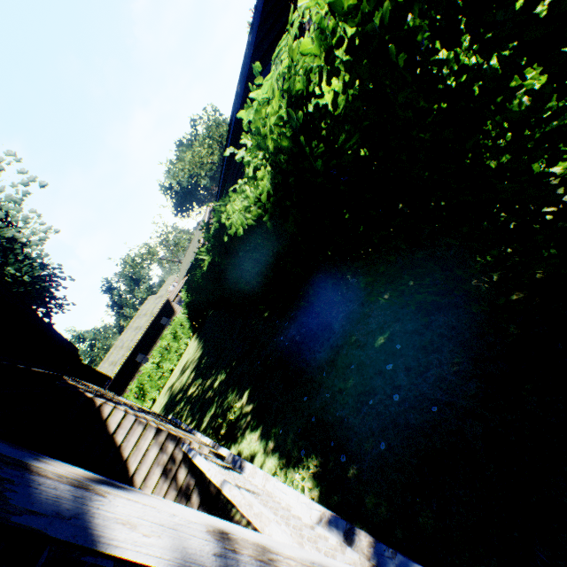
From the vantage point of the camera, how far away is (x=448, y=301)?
353cm

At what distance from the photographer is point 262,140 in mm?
2410

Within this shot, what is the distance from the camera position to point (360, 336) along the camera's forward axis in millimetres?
4688

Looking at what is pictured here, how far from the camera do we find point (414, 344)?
3621 mm

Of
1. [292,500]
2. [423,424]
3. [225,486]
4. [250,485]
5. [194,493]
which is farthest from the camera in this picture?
[194,493]

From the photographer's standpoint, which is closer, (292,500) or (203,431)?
(292,500)

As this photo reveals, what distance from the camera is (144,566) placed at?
4895mm

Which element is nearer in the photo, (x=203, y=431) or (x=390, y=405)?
(x=390, y=405)

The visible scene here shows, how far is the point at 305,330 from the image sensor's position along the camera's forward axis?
6523mm

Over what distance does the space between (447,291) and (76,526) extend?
3.95m

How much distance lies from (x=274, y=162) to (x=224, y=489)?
3483 millimetres

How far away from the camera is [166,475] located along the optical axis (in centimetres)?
542

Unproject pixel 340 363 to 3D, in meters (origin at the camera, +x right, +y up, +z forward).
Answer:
(0.95, -1.34, 4.73)

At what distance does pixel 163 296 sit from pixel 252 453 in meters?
34.2

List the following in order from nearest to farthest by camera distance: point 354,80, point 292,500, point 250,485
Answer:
point 354,80
point 292,500
point 250,485

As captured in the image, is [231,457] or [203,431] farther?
[203,431]

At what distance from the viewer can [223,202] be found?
3.99 meters

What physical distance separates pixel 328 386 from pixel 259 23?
11.2 metres

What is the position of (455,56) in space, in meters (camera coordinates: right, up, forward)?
(0.90, 1.19, 1.49)

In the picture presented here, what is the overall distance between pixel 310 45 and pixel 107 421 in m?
6.36

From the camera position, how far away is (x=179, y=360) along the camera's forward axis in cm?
2622

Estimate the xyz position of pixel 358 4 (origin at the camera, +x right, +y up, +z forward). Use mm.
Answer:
(343, 1277, 1299)

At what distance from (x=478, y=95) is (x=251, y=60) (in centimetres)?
1040
